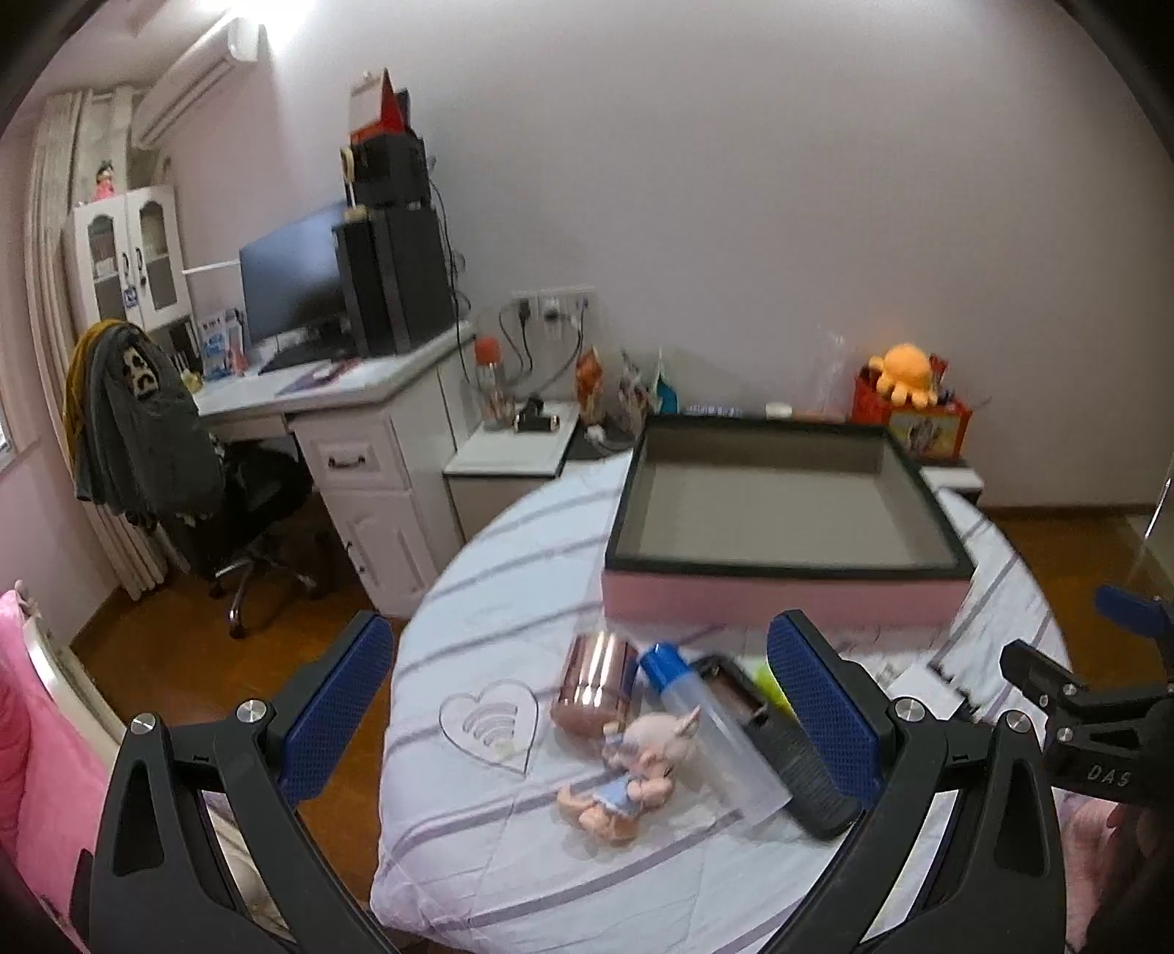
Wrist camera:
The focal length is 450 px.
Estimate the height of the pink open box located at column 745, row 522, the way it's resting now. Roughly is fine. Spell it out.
five centimetres

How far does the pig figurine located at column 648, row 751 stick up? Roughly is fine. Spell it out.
five centimetres

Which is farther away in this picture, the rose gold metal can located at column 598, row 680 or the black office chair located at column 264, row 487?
the black office chair

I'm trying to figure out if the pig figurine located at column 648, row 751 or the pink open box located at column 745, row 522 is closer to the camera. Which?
the pig figurine

